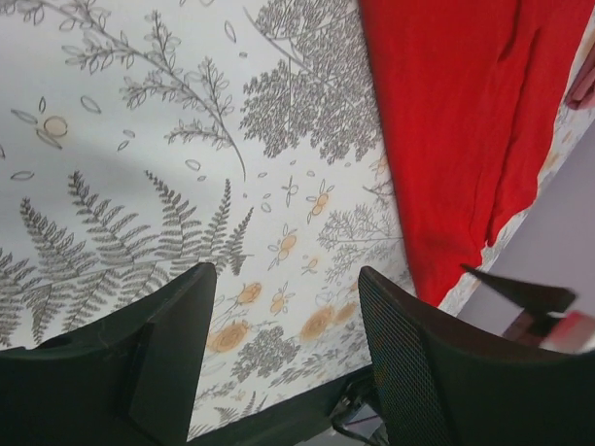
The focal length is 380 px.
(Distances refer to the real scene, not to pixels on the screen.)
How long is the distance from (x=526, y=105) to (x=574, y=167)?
0.365 meters

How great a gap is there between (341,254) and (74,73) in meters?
0.230

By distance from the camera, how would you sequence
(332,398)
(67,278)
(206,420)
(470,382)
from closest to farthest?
(470,382) < (67,278) < (206,420) < (332,398)

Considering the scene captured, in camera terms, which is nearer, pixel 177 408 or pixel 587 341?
pixel 177 408

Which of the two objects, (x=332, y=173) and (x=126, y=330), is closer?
(x=126, y=330)

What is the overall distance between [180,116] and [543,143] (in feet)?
1.541

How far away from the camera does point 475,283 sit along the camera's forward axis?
69.8 centimetres

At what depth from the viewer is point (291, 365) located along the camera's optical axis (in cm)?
36.4

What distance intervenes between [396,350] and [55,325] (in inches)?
6.24

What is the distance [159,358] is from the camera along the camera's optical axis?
3.46 inches

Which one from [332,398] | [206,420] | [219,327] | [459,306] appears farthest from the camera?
[459,306]

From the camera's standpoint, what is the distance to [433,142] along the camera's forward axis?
0.306m

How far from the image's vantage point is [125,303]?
0.634 ft

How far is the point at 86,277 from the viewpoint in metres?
0.170

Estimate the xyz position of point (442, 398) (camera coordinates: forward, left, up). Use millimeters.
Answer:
(68, -26, -31)

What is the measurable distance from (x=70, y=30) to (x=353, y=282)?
0.958 feet

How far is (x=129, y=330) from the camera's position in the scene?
0.081 meters

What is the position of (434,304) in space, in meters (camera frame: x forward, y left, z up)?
(0.518, -0.185, -0.111)

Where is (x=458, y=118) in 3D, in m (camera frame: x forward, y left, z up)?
(0.309, -0.129, 0.084)

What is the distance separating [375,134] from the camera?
257mm

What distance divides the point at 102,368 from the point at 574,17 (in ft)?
1.489

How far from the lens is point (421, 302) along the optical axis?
0.340 ft

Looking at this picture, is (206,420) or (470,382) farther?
(206,420)
